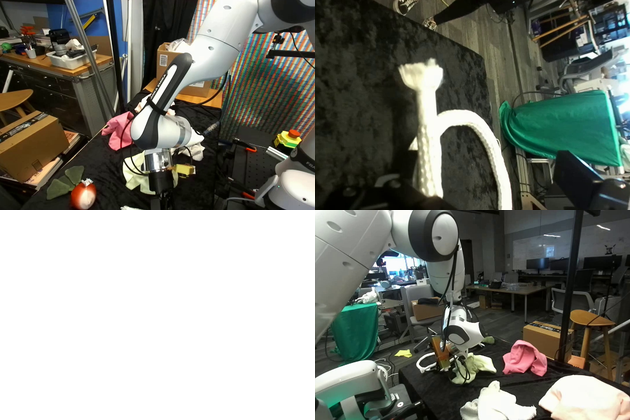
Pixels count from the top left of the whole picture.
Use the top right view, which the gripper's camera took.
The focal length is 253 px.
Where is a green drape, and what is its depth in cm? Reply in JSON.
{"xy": [564, 125], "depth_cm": 169.1}
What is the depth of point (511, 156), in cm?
222.3
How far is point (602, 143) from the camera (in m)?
1.543
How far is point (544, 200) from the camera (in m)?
2.260
